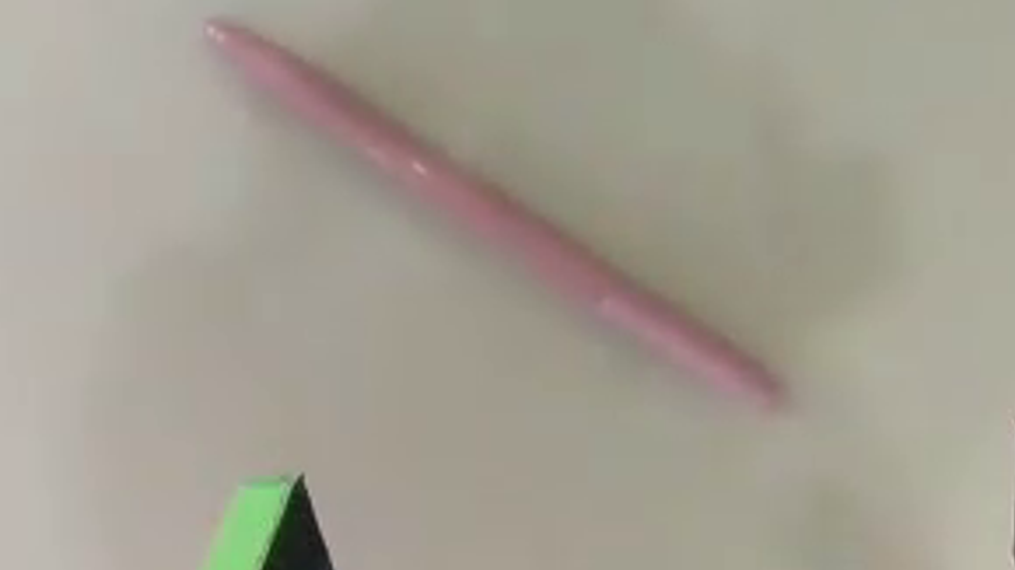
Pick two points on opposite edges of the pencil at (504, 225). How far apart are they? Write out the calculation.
Actual span ~ 14.3 cm
Opposite edges: (207, 27), (772, 404)
Span in pixels = sqrt((772 - 207)**2 + (404 - 27)**2) = 679 px
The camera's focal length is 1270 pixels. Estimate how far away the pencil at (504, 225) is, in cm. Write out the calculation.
Depth = focal length * actual span / span in pixels = 1270 * 14.3 / 679 = 26.7 cm
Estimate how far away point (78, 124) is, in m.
0.250
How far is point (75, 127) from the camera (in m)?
0.250
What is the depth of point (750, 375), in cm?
26.9
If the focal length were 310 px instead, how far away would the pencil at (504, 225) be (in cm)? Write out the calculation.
Depth = focal length * actual span / span in pixels = 310 * 14.3 / 679 = 6.5 cm
